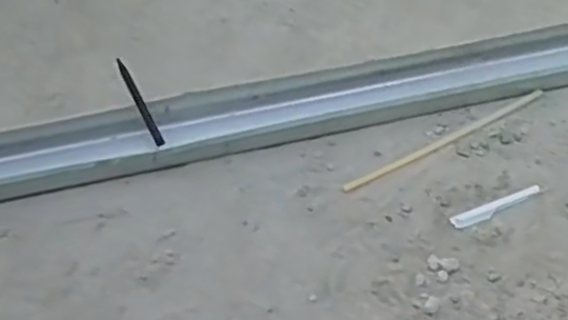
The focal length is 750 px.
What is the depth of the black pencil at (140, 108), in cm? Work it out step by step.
Edge pixels: (117, 58), (161, 145)
Physical span parallel to the image plane ≈ 10.9 cm
Apparent span = √((161 − 117)² + (145 − 58)²) = 97 px
Distance = focal length × physical span / apparent span = 750 × 10.9 / 97 = 84.3 cm
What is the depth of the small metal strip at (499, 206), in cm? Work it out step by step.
Edge pixels: (452, 224), (540, 190)
Physical span parallel to the image plane ≈ 10.0 cm
Apparent span = √((540 − 452)² + (224 − 190)²) = 94 px
Distance = focal length × physical span / apparent span = 750 × 10.0 / 94 = 79.8 cm
